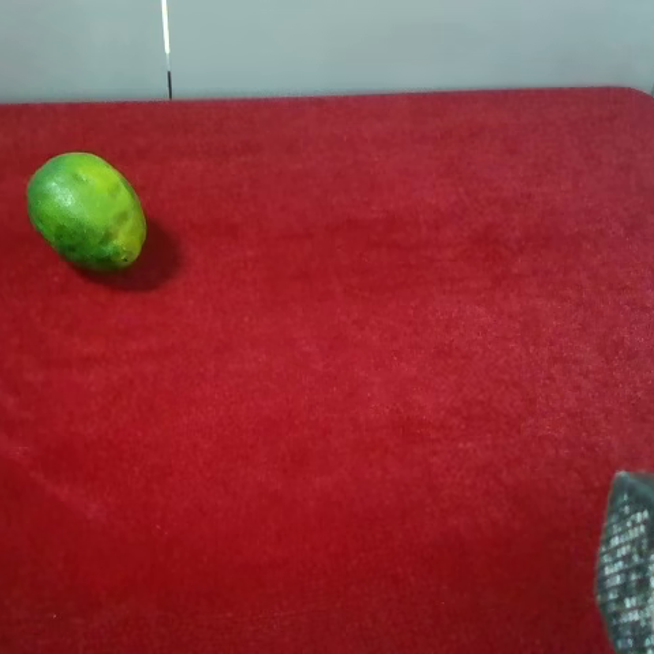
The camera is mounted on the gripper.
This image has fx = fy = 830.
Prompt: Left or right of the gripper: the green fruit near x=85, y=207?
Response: left

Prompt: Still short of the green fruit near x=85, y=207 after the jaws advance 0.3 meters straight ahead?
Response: yes

